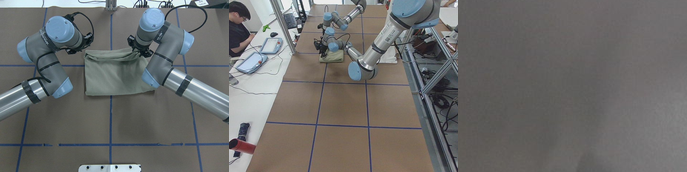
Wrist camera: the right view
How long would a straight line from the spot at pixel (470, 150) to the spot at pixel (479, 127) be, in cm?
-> 1.6 centimeters
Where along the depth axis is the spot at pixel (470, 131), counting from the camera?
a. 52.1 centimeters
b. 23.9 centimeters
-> b
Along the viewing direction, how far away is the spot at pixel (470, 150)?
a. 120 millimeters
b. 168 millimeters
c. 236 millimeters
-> c
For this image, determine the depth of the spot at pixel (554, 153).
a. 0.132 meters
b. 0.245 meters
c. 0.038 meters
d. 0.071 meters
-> b
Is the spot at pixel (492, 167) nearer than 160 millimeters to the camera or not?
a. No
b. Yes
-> a
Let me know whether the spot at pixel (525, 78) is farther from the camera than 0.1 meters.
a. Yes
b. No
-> a
